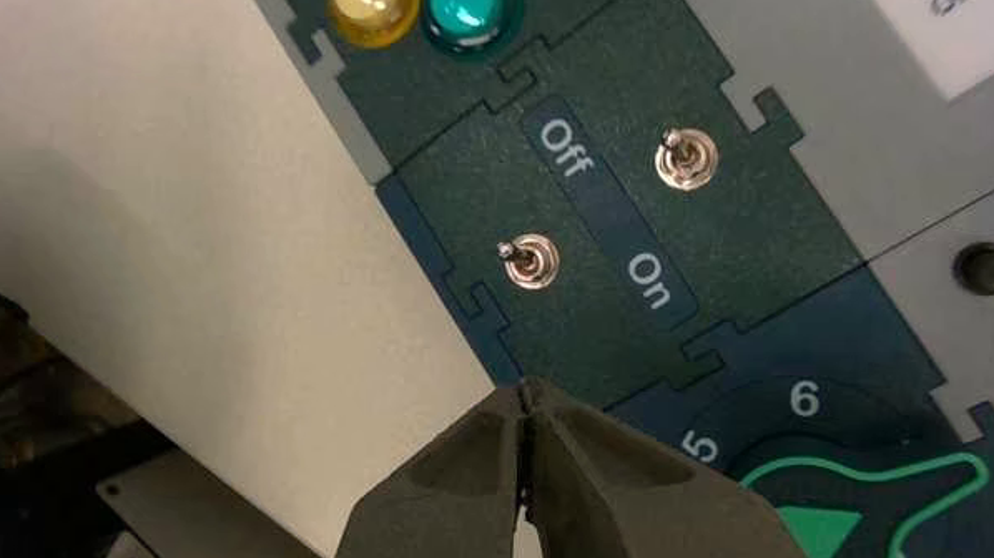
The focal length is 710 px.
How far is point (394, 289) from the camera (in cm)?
32.0
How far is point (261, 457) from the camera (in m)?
0.354
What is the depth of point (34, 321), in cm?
39.4
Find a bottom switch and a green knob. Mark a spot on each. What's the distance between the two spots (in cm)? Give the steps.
Bottom switch: pixel (527, 263), depth ≈ 22.1 cm
Green knob: pixel (843, 507), depth ≈ 17.9 cm
Offset in the image plane ≈ 10.0 cm
Depth offset = 22.1 - 17.9 = 4.2 cm
Total distance = sqrt(offset in the image plane^2 + depth offset^2) = sqrt(10.0^2 + 4.2^2) = 10.8 cm
